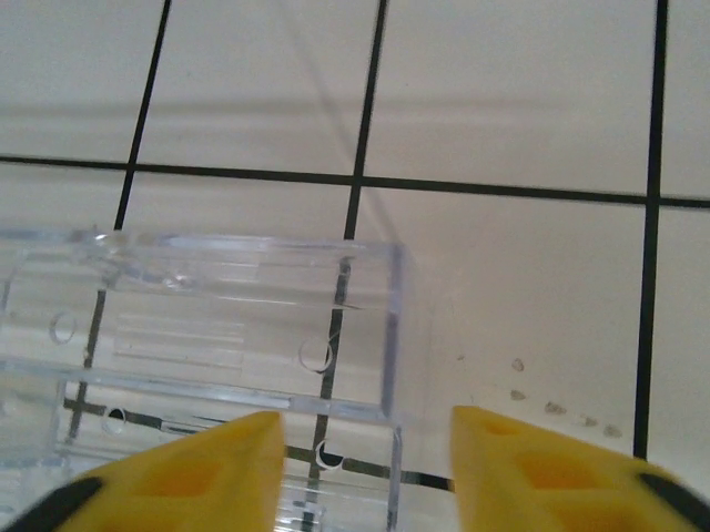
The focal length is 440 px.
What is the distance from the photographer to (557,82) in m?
0.154

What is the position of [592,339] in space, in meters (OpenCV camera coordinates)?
(0.076, 0.022, 0.139)

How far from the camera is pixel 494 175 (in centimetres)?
15.3

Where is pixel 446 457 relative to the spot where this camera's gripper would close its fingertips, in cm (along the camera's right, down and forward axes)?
(2.8, 2.7, 4.9)

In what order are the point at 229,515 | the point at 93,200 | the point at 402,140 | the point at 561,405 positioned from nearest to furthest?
the point at 229,515 → the point at 561,405 → the point at 402,140 → the point at 93,200

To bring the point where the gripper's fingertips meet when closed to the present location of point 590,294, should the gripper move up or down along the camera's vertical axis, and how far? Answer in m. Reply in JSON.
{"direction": "up", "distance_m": 0.027}

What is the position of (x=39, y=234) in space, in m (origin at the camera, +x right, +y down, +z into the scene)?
(-0.138, -0.016, 0.190)

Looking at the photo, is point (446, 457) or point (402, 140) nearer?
point (446, 457)

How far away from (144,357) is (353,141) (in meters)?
0.116

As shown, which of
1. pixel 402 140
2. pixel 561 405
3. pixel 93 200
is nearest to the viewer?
pixel 561 405

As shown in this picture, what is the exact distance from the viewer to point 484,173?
0.154 metres

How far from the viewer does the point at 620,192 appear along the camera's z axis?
0.473 ft

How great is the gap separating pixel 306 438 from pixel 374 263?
0.066m

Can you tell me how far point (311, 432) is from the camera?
15.2 cm

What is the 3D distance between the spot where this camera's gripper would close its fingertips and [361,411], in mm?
58

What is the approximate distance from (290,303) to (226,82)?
0.320 feet

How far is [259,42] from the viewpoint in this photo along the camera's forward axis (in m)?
0.182

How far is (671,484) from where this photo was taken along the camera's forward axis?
60 millimetres

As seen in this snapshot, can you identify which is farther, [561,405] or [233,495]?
[561,405]

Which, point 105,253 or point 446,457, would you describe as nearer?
point 446,457

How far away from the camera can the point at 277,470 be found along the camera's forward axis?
8.6cm

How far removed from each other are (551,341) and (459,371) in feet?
0.102

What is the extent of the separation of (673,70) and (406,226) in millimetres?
104

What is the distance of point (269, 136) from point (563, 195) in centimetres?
11.1

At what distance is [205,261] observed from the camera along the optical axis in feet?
0.562

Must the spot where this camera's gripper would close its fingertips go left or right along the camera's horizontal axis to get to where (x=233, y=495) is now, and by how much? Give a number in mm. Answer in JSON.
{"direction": "left", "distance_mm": 19}

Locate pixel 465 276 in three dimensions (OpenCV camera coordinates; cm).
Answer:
(3.8, 0.2, 15.0)
